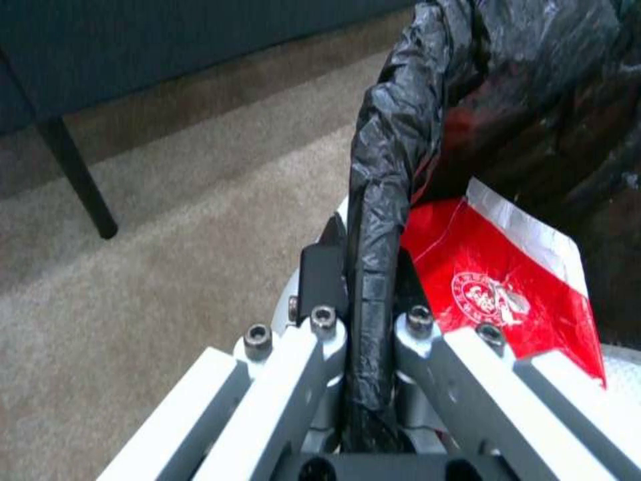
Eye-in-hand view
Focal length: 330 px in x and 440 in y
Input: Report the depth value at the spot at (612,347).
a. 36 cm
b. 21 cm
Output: b.
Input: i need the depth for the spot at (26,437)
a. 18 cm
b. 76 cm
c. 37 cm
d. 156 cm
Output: c.
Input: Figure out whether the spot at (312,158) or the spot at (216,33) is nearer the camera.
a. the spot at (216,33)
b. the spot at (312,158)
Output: a.
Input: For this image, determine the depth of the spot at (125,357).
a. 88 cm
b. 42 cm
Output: b.
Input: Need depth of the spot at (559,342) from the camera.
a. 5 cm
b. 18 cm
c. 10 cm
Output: b.
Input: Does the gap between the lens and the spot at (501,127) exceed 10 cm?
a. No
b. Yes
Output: b.
